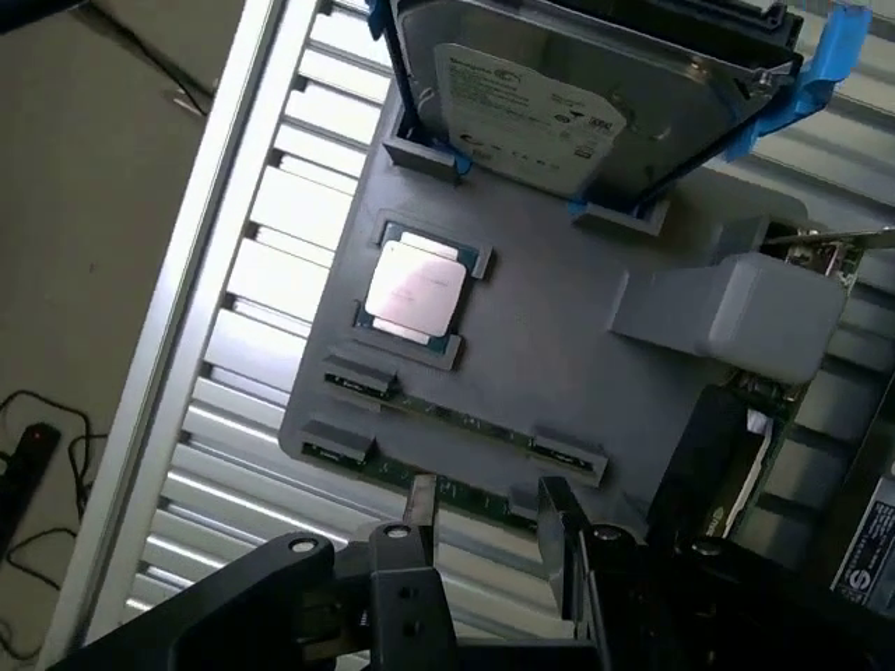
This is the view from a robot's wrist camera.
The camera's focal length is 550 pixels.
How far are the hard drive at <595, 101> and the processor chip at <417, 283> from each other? 5.1 in
